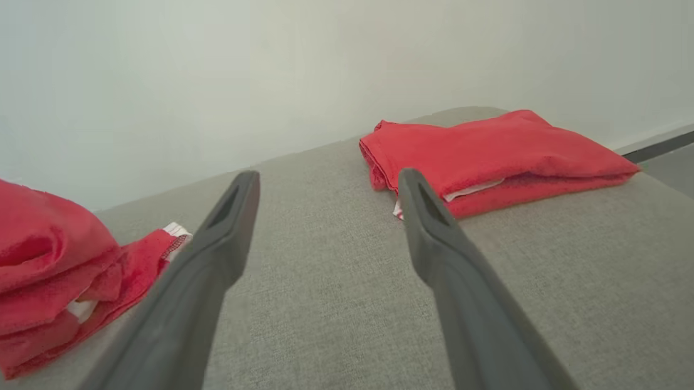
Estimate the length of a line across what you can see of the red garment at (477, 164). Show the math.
Actual size: about 22.1 cm
Opposite edges: (370, 172), (617, 154)
Size in the image = sqrt((617 - 370)^2 + (172 - 154)^2) = 248 px
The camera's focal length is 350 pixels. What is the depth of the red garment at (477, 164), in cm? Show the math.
Distance = focal length * actual size / size in the image = 350 * 22.1 / 248 = 31.2 cm
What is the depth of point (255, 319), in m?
0.238
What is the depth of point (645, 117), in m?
0.739
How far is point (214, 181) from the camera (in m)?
0.461
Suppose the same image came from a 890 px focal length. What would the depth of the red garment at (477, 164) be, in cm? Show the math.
Distance = focal length * actual size / size in the image = 890 * 22.1 / 248 = 79.3 cm
